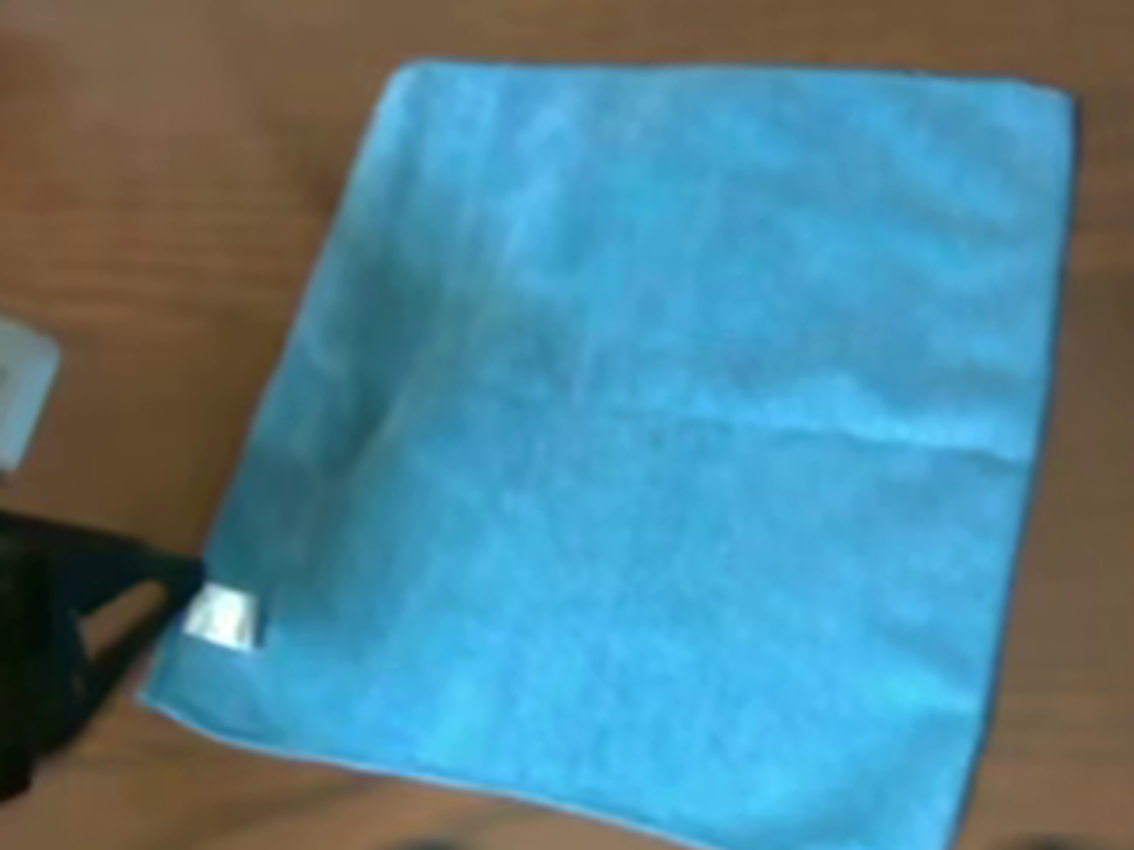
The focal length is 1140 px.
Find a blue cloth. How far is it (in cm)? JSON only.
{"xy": [621, 526], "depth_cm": 41.0}
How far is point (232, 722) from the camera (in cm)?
42.4
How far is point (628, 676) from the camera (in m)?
0.392
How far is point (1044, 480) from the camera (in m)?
0.378
